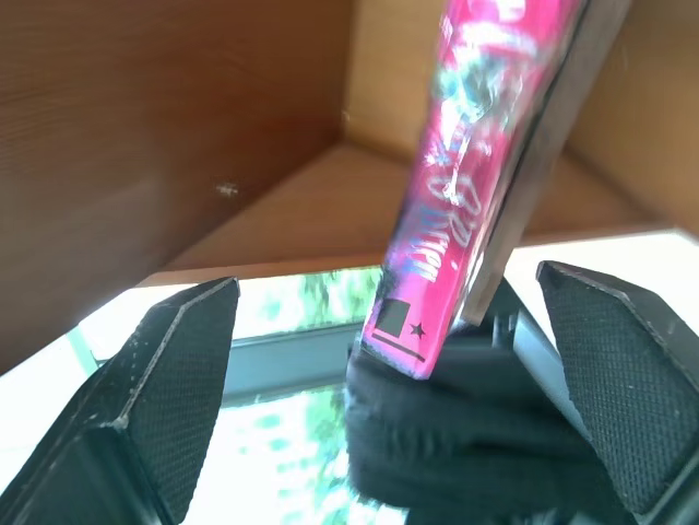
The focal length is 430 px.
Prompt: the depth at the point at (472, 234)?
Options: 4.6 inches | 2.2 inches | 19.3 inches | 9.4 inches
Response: 4.6 inches

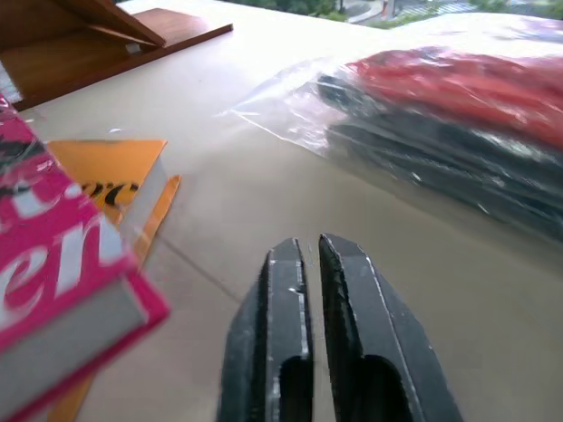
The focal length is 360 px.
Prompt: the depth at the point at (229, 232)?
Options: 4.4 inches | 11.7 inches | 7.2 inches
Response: 7.2 inches

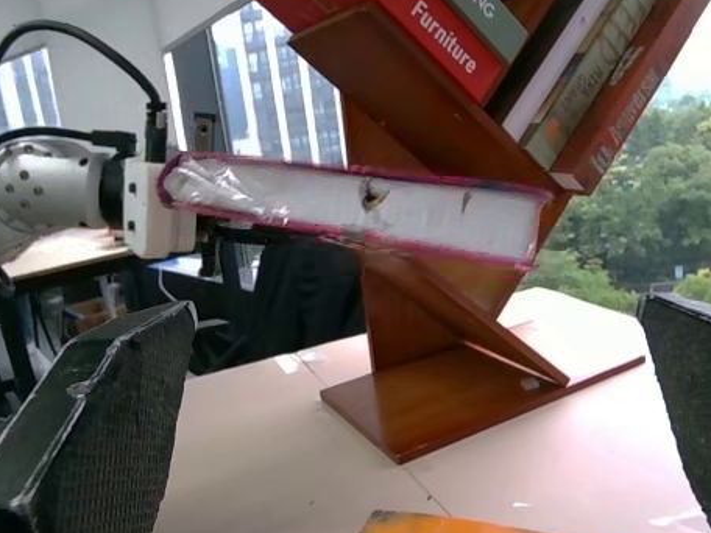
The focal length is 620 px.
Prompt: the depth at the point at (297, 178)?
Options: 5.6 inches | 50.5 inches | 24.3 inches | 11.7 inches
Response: 11.7 inches

